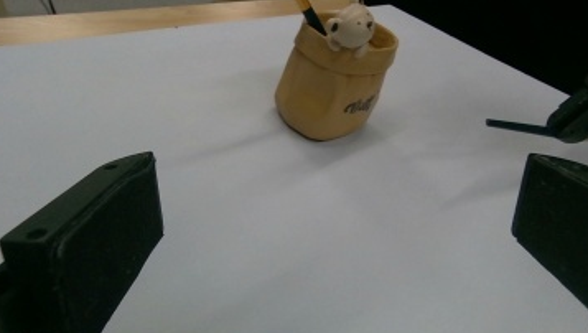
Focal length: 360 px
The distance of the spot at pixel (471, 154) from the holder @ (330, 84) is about 156 millimeters.
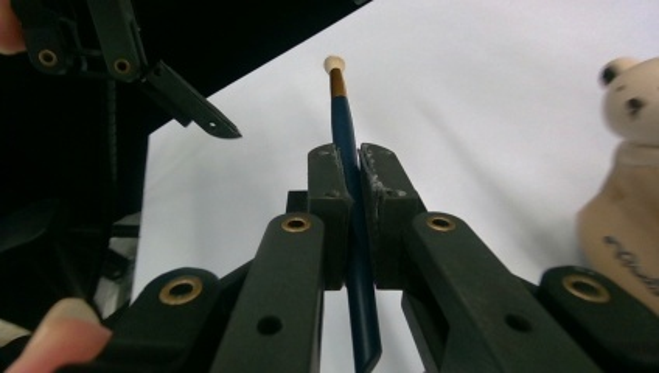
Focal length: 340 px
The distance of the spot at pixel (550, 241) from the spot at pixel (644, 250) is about 57 millimeters.
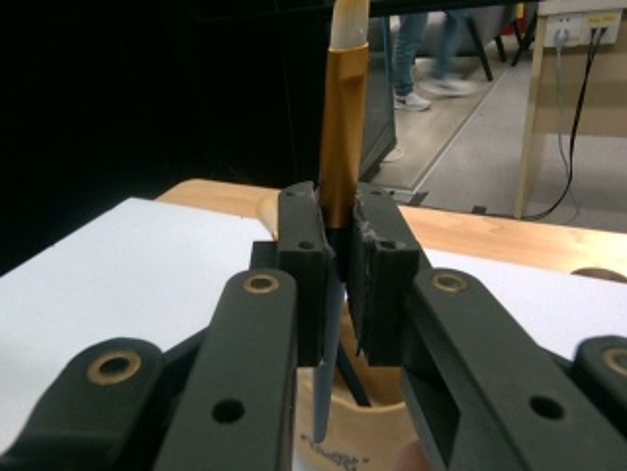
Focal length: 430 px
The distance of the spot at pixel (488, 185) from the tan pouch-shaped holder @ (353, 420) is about 1781 millimeters.
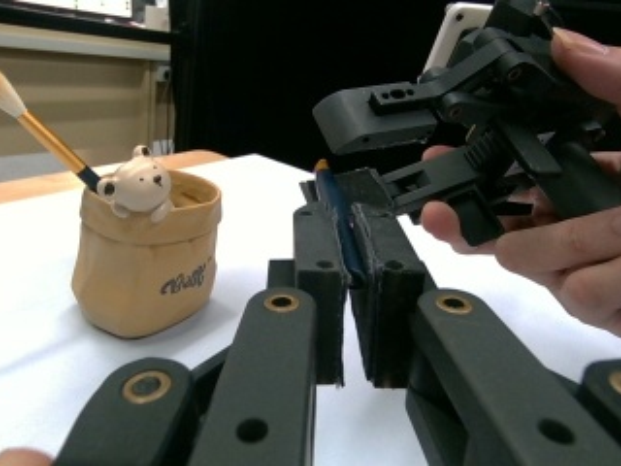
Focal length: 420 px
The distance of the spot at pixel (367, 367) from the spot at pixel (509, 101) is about 133 millimeters.
